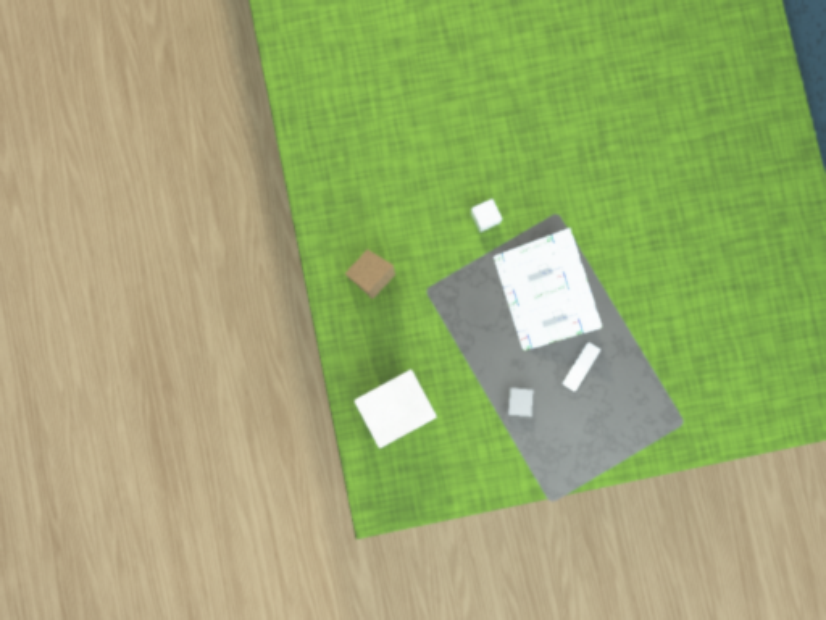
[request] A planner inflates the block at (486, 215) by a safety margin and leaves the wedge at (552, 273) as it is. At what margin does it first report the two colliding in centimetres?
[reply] 3.7
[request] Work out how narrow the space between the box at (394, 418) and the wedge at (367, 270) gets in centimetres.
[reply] 10.4
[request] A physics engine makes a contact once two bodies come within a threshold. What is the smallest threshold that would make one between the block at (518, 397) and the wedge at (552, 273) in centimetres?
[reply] 4.9
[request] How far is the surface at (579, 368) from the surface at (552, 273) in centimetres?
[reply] 12.9
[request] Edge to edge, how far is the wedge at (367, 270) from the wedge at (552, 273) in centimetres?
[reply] 13.1
